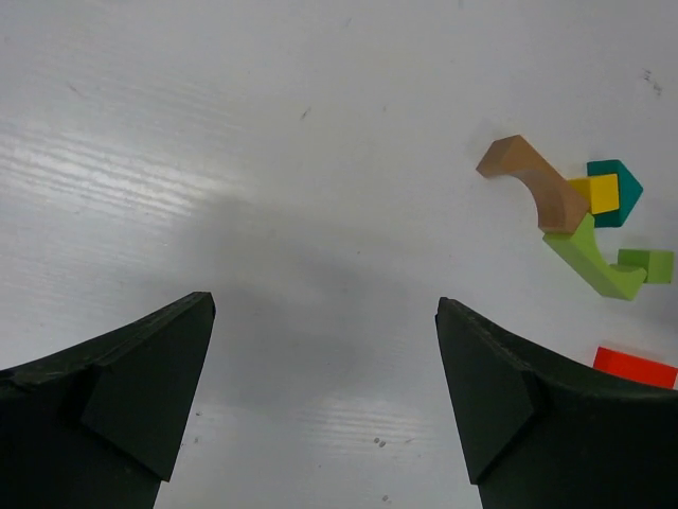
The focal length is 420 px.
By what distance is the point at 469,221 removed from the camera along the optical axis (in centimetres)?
27.8

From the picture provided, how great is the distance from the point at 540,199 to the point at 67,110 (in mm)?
289

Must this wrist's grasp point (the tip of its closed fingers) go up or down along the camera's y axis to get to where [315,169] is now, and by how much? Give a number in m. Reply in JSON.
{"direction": "up", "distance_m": 0.069}

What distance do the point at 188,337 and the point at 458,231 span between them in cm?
19.9

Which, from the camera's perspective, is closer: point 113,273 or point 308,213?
point 113,273

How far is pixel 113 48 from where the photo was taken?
0.21 metres

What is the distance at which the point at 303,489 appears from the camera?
0.848 ft

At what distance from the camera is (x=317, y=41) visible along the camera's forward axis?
0.24 m

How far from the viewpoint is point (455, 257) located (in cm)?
27.7

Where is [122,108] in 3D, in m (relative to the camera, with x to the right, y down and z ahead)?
(-0.111, -0.077, 0.211)

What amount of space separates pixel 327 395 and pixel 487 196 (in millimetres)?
168

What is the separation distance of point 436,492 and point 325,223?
204 mm

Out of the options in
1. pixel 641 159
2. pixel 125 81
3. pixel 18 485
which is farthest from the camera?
pixel 641 159

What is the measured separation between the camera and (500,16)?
0.27m

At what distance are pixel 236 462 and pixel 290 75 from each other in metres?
0.23

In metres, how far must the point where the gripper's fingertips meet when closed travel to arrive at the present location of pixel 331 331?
0.11

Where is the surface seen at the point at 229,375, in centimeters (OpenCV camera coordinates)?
(-6.3, 6.8, 23.9)

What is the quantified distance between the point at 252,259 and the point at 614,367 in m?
0.28

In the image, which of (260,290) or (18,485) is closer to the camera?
(18,485)

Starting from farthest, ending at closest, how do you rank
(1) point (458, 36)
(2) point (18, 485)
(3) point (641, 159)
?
1. (3) point (641, 159)
2. (1) point (458, 36)
3. (2) point (18, 485)

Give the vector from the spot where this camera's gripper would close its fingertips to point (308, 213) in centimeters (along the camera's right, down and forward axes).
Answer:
(-1.2, -4.3, 9.6)

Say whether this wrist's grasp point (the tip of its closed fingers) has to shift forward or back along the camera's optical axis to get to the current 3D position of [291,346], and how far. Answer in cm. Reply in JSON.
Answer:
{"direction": "forward", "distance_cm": 9.9}

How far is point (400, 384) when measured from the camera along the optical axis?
273 mm

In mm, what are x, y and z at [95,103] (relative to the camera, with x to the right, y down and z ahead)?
(-123, -78, 208)

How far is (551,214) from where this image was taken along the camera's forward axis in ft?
0.93

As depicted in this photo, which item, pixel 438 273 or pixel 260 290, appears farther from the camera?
pixel 438 273

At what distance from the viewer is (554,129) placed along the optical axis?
29.3 centimetres
